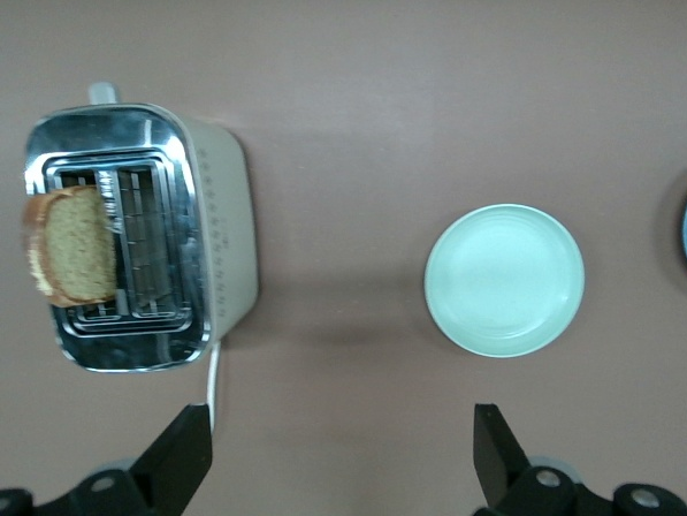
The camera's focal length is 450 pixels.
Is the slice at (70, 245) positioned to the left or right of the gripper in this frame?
I'd say left.

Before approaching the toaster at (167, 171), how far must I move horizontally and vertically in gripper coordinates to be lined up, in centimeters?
It's 17.2 cm to the left and 10.7 cm up in the gripper's frame.

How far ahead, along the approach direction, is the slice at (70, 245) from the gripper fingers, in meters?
Around 0.224 m forward.

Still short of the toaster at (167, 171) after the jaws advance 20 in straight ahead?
nope

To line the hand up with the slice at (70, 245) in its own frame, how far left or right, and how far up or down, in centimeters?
To center the slice at (70, 245) on the tool axis, the gripper moves 25.2 cm to the left and 4.2 cm up.

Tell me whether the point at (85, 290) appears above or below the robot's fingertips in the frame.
The point at (85, 290) appears above the robot's fingertips in the frame.

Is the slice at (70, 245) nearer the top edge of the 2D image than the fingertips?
Yep.

